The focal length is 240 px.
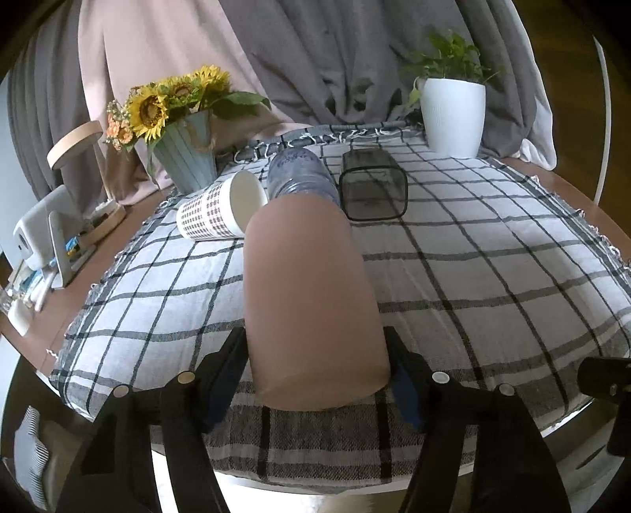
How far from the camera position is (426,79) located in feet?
0.970

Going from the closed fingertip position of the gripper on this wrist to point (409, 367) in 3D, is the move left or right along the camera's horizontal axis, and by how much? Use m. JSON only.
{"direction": "right", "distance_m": 0.036}

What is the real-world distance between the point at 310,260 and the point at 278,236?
2.3cm

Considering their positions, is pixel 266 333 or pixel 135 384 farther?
pixel 135 384

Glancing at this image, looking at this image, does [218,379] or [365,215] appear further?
[365,215]

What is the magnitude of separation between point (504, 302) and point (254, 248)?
6.75 inches

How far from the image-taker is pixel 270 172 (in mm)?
246

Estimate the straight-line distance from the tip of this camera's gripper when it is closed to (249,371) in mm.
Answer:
49

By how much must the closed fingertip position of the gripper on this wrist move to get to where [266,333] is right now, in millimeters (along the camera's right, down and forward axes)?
(-18, -9, -38)

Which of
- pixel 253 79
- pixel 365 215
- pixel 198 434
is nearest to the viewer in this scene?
pixel 198 434

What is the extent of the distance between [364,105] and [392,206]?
15.77 inches

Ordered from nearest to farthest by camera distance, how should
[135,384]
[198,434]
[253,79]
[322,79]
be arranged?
[198,434] → [135,384] → [322,79] → [253,79]

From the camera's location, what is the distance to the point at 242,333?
0.346 ft

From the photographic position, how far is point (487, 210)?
0.221m

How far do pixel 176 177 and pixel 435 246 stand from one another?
496mm

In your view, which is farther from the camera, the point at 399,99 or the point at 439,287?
the point at 399,99

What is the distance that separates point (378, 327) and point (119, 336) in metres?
0.234

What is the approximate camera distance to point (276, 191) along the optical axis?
0.205 meters

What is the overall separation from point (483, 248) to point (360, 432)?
0.180 meters

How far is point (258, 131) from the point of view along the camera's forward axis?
0.551 metres

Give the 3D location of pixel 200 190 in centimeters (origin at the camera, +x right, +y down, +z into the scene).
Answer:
(-23.6, -16.2, 45.2)

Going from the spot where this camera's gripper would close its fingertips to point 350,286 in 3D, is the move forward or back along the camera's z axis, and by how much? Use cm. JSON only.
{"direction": "back", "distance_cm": 2.9}

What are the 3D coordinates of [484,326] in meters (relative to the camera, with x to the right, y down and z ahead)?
(0.111, 0.038, 0.125)

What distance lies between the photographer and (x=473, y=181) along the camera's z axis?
0.281 meters

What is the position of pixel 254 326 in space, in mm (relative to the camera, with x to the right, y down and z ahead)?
(-25, 25, 99)

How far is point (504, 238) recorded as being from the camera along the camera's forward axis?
7.17 inches

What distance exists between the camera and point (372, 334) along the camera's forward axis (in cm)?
9.1
